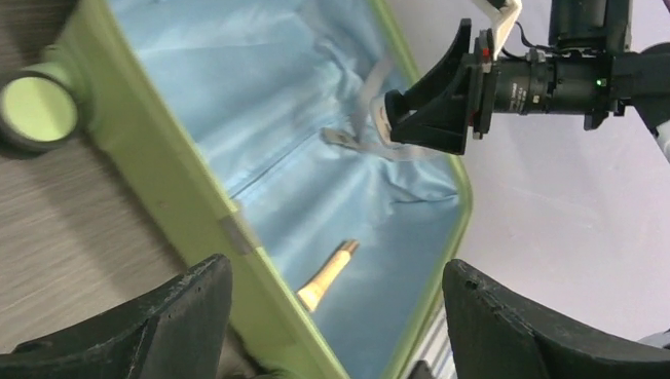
Input: At what distance from the camera does the spot at pixel (203, 297) appear, in m? Format: JSON
Output: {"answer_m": 0.117}
Input: At what distance from the camera does the spot at pixel (503, 324) appear, in m? Format: JSON
Output: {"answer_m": 0.090}
Input: At what distance from the camera does the spot at pixel (385, 117) appear, in m? Format: JSON
Output: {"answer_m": 0.500}
Input: At what distance from the camera does the spot at pixel (577, 299) appear, in m? Format: JSON
Output: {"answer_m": 0.721}
Input: At what distance from the camera does the spot at pixel (544, 36) appear, in m? Format: JSON
Output: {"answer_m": 0.611}
Input: At what distance from the camera does the spot at pixel (10, 45) appear, in m? Format: JSON
Output: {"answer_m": 0.355}
